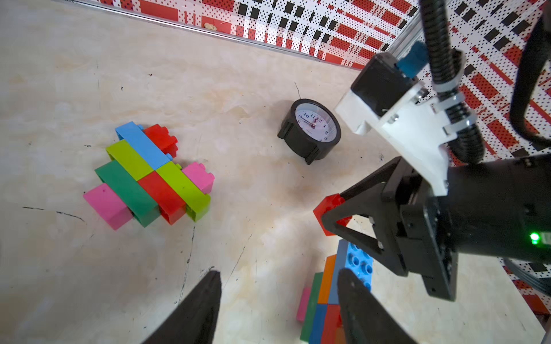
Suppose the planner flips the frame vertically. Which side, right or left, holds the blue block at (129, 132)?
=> Left
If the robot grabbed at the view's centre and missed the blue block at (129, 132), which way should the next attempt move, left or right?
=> Left
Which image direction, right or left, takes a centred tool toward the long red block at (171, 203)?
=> Left
